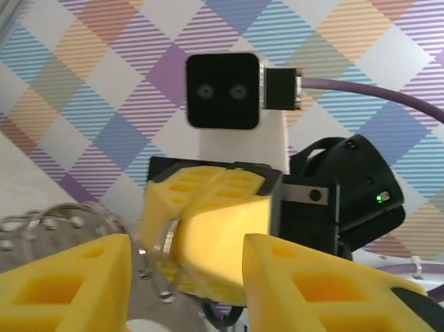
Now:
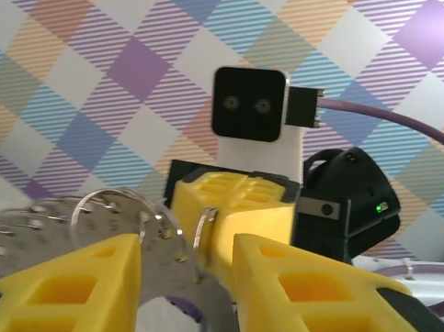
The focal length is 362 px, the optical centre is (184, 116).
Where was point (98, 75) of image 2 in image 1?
[138, 78]
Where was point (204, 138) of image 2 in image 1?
hidden
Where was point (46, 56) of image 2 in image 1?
[90, 57]
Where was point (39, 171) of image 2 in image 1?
[74, 165]
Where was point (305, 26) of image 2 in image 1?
[344, 41]
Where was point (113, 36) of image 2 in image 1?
[154, 41]
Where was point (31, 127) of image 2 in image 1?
[71, 123]
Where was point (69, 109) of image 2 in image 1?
[107, 109]
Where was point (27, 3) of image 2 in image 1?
[76, 6]
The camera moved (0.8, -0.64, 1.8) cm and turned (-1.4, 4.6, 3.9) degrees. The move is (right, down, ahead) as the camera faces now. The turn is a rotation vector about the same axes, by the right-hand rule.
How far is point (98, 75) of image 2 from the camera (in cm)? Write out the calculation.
In image 1: (138, 78)
Lens distortion: small
With the camera's turn undone = (138, 78) rotated by (1.4, -4.6, -3.9) degrees = (105, 73)
Shift in x = 105 - 98 = 7 px, too small to triangulate
Depth: about 66.5 cm
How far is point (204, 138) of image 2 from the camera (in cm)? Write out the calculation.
In image 1: hidden, so can't triangulate
Depth: about 67.0 cm
